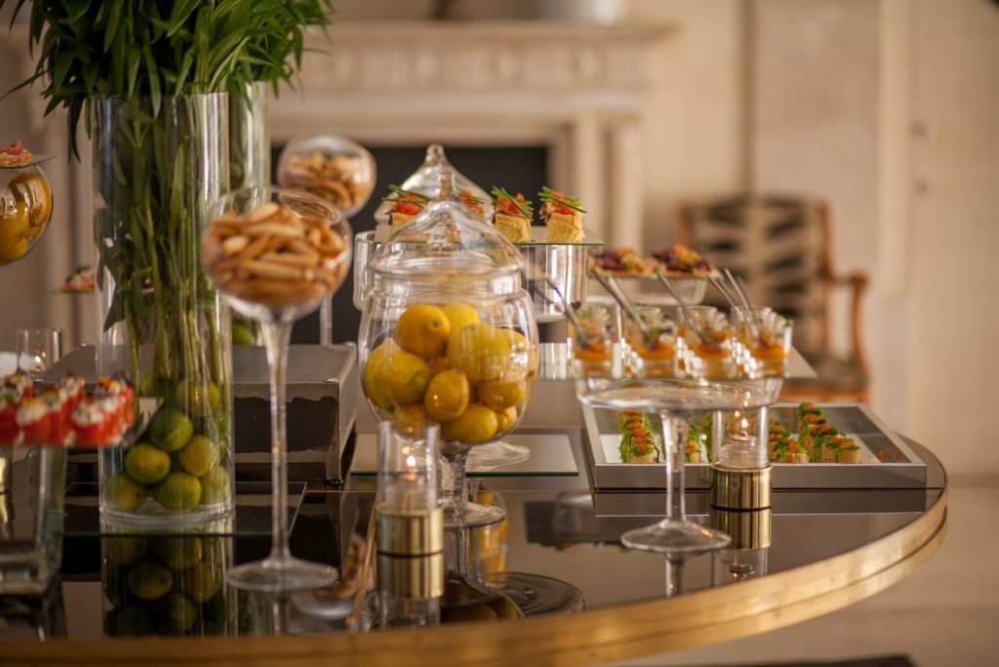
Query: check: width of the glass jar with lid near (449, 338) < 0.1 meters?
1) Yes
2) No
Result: 2) No
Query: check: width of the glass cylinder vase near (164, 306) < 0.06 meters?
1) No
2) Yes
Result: 1) No
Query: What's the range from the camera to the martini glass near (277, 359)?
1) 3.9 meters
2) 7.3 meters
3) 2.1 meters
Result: 3) 2.1 meters
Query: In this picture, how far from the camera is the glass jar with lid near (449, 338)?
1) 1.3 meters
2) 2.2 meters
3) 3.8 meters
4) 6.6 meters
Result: 2) 2.2 meters
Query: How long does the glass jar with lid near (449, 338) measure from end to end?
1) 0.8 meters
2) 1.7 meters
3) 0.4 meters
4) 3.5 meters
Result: 3) 0.4 meters
